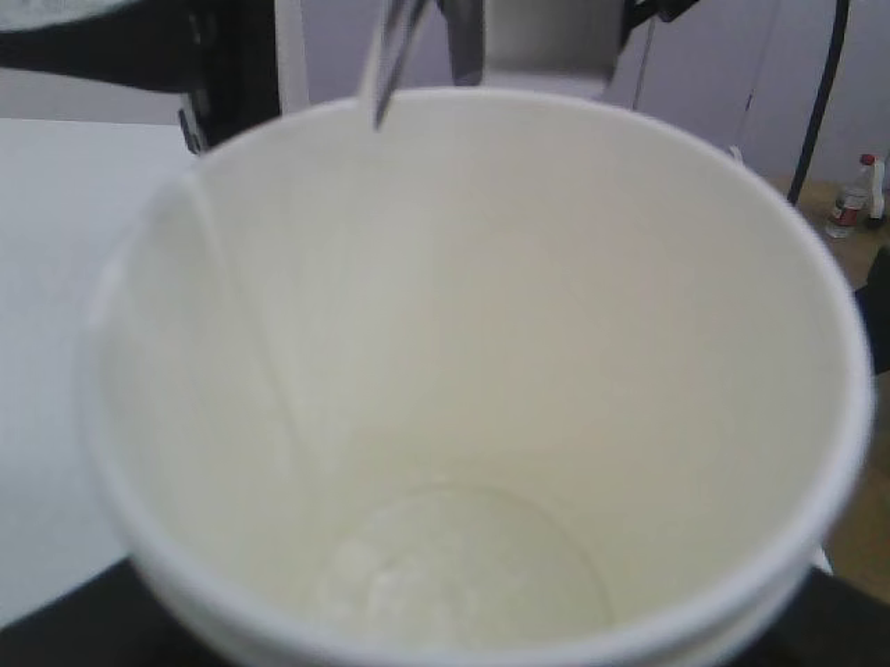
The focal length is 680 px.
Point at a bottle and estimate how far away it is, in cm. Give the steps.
Position in the image: (851, 200)
Endpoints: (833, 237), (873, 156)
Size in the image = sqrt((873 - 833)^2 + (237 - 156)^2) = 90 px
Actual size ≈ 19.3 cm
Depth = focal length * actual size / size in the image = 680 * 19.3 / 90 = 145.8 cm
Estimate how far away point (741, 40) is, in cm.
128.4
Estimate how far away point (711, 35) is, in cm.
128.0
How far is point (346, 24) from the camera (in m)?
1.278
